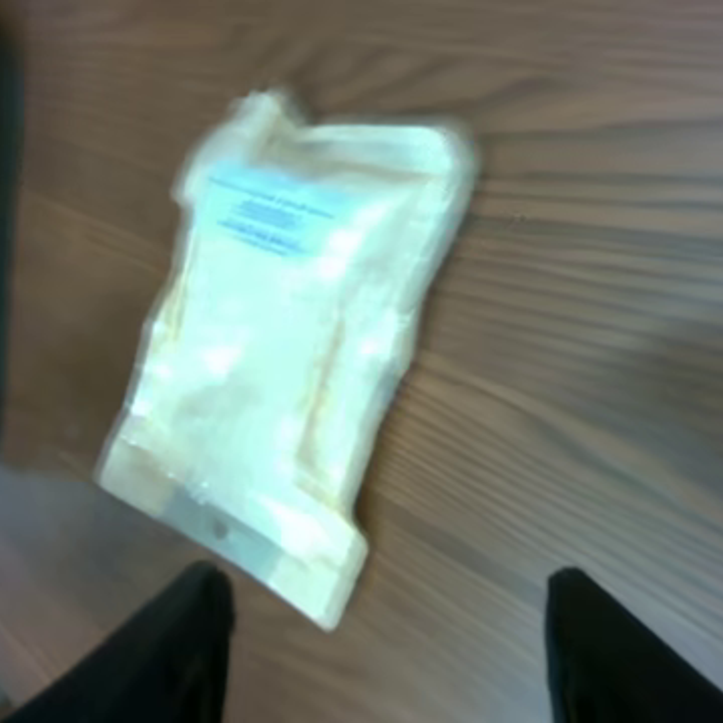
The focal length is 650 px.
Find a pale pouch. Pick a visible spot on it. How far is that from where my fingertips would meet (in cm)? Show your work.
Where the fingertips would meet: pixel (402, 598), depth ≈ 9.5 cm
Pale pouch: pixel (322, 203), depth ≈ 26.2 cm
Forward = object depth - fingertip depth = 26.2 - 9.5 = 16.7 cm
Right of the fingertips ≈ -3.3 cm
Down from the fingertips ≈ -9.7 cm
Distance = sqrt(forward^2 + right^2 + down^2) = sqrt(16.7^2 + (-3.3)^2 + (-9.7)^2) = 19.6 cm
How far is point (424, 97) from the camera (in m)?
0.271
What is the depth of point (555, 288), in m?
0.248
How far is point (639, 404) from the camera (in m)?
0.234
